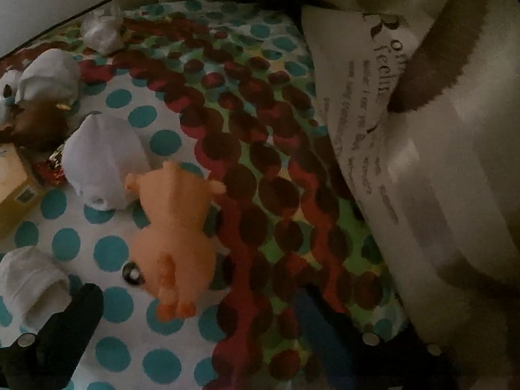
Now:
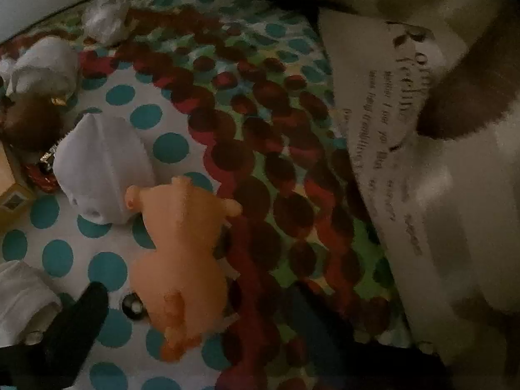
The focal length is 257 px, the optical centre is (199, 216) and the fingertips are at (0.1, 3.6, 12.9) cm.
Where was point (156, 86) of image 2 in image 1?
[150, 89]
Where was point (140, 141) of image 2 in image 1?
[137, 137]
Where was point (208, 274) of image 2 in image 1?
[198, 245]
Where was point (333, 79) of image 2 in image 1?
[315, 72]
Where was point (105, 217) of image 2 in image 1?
[108, 203]
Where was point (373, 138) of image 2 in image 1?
[352, 123]
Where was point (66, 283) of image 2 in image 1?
[74, 266]
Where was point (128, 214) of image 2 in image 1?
[128, 200]
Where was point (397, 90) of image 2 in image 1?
[375, 77]
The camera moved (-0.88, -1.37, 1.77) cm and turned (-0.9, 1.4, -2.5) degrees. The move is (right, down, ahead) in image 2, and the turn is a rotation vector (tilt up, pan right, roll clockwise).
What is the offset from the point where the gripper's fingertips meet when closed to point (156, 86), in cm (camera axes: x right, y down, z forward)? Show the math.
Match in image 1: (150, 89)
Lens distortion: too large to triangulate
Depth: about 18.6 cm
Right of the camera: about -3.4 cm
Down from the camera: about -10.4 cm
Offset = (right, down, depth) - fingertips = (-3.4, -10.4, 18.6) - (0.1, 3.6, 12.9) = (-3.5, -14.0, 5.7) cm
If I closed now, would that point be between the fingertips? no
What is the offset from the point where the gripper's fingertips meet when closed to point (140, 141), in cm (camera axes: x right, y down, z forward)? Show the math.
Match in image 1: (137, 137)
Lens distortion: too large to triangulate
Depth: about 13.4 cm
Right of the camera: about -3.2 cm
Down from the camera: about -4.1 cm
Offset = (right, down, depth) - fingertips = (-3.2, -4.1, 13.4) - (0.1, 3.6, 12.9) = (-3.3, -7.7, 0.5) cm
If I closed now, would that point be between the fingertips? no
